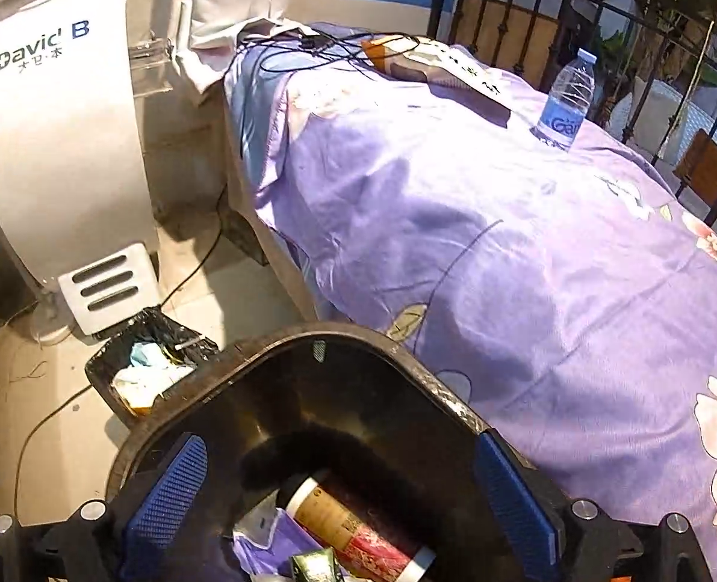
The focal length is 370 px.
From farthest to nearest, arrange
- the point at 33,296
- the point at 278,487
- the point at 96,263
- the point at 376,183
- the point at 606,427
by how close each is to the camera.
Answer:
1. the point at 33,296
2. the point at 96,263
3. the point at 278,487
4. the point at 376,183
5. the point at 606,427

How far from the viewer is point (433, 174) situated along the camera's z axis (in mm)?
310

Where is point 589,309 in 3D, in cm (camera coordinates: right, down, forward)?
(16.3, 0.8, 22.4)

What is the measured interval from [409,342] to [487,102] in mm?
419

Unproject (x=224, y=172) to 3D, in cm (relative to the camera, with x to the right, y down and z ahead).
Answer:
(-49.1, -45.5, 126.9)

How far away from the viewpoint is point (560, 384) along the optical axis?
20.6cm

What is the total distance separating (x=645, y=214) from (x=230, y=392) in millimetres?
557

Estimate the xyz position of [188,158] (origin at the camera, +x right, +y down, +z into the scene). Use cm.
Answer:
(-58.9, -48.4, 114.9)

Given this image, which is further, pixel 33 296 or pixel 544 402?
pixel 33 296

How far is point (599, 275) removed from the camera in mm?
251

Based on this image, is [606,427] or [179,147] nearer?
[606,427]

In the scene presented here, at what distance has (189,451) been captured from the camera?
0.305 ft

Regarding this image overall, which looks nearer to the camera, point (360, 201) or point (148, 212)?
point (360, 201)

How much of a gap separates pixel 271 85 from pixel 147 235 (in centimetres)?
47.8

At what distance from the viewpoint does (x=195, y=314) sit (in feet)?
3.111

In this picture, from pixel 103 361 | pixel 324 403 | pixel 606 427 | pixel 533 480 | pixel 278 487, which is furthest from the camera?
pixel 103 361

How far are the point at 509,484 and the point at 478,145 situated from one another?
0.382m

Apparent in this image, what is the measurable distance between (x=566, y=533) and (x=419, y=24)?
5.436 ft

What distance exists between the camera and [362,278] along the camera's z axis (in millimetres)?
347

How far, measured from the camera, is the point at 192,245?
1124mm

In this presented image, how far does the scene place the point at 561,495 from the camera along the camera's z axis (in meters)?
0.071

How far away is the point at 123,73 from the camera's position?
0.490 m

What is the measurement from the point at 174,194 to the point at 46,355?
72.5 cm
